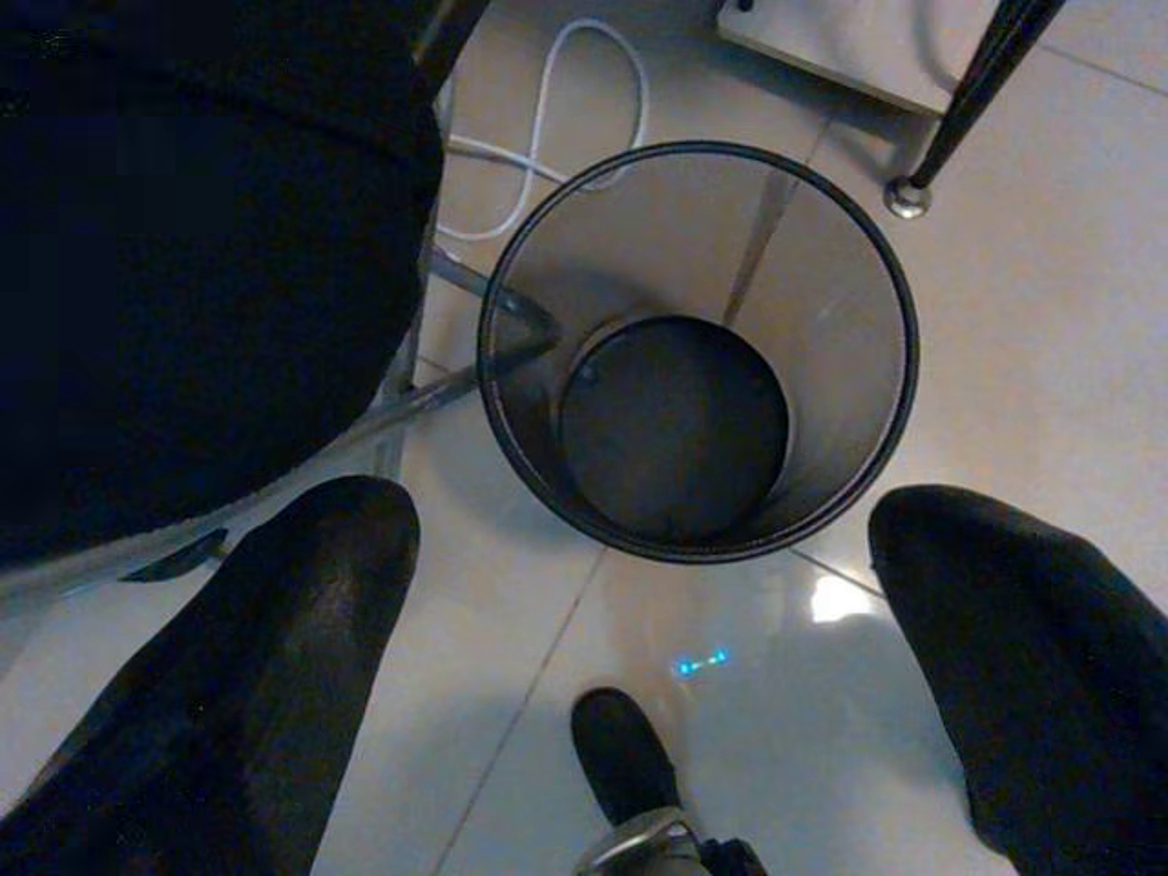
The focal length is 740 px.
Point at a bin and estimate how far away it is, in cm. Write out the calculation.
Location: (880, 274)
Edges: (477, 352), (918, 352)
Apparent size = 918 − 477 = 441 px
Physical size ≈ 25.6 cm
Distance = focal length × physical size ÷ apparent size = 740 × 25.6 ÷ 441 = 43.0 cm
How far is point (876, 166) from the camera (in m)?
0.731
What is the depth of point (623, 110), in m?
0.764
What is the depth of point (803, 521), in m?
0.420
